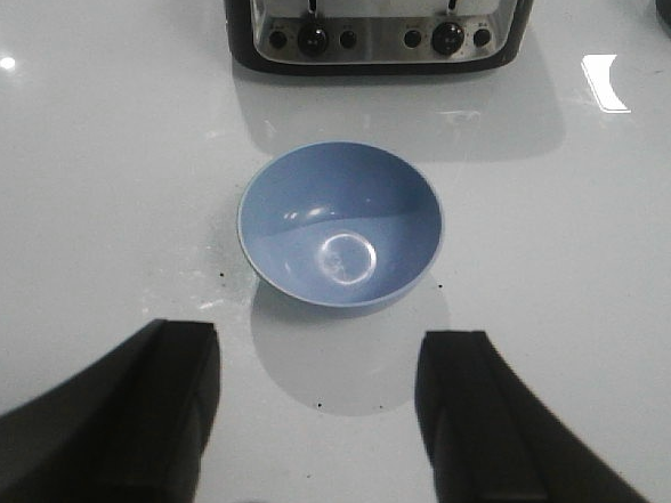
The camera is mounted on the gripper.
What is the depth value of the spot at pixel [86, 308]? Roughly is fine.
15 inches

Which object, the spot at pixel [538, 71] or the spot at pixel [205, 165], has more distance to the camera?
the spot at pixel [538, 71]

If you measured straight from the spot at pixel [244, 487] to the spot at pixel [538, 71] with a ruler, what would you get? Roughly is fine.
17 inches

